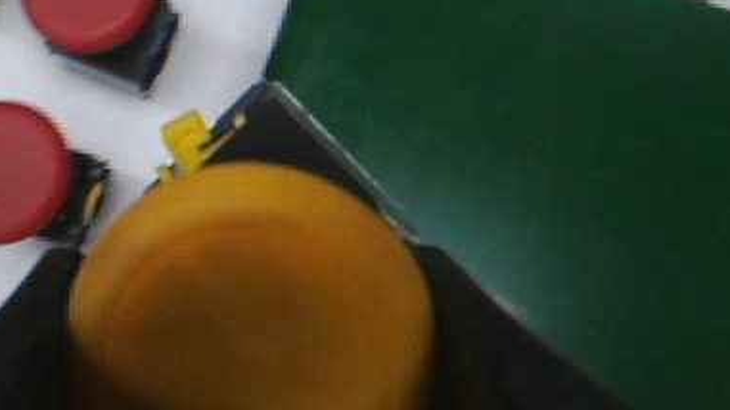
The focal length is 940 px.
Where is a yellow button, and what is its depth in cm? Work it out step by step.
Location: (251, 347)
Endpoints: (73, 351), (430, 351)
Apparent size = 430 − 73 = 357 px
Real size ≈ 3.7 cm
Distance = focal length × real size / apparent size = 940 × 3.7 / 357 = 9.7 cm
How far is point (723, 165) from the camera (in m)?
0.26
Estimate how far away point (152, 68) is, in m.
0.31
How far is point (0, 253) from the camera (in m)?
0.32
